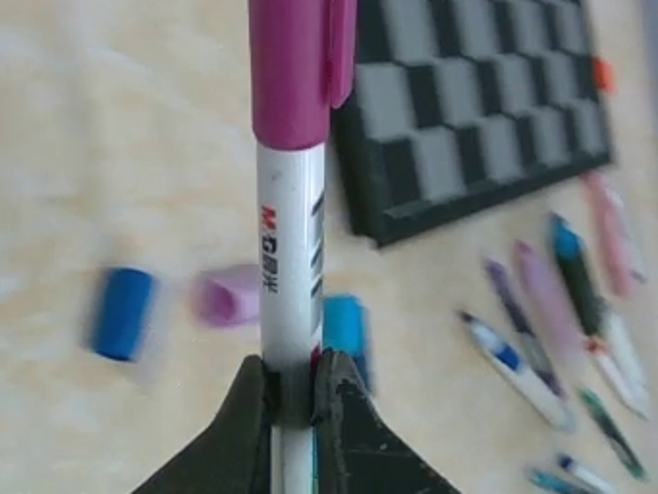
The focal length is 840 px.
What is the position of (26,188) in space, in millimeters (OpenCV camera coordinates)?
(-103, -20, 279)

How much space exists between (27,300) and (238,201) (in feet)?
0.358

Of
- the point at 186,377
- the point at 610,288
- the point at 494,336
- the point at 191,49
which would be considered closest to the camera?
the point at 186,377

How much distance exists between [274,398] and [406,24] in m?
0.346

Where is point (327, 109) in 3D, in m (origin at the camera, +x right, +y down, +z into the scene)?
(0.000, -0.020, 0.120)

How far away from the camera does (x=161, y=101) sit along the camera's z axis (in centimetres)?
33.0

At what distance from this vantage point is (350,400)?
11.9 cm

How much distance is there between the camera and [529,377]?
509 millimetres

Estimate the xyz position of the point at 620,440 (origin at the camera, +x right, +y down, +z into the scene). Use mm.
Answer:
(214, 143, 618)

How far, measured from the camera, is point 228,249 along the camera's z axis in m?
0.347

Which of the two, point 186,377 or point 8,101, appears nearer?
point 8,101

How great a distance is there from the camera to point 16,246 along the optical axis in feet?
0.895

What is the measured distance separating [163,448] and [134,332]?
1.94 inches

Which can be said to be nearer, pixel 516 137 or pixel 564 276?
pixel 516 137

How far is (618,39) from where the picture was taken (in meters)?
0.743

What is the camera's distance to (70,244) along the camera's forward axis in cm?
29.0

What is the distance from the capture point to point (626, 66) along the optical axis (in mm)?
747

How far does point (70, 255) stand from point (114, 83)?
6.9 centimetres

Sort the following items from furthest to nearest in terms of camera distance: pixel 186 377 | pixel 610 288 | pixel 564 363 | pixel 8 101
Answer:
pixel 610 288, pixel 564 363, pixel 186 377, pixel 8 101

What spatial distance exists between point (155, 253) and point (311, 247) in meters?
0.199

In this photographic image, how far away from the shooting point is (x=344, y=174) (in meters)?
0.400

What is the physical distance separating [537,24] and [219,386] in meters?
0.355
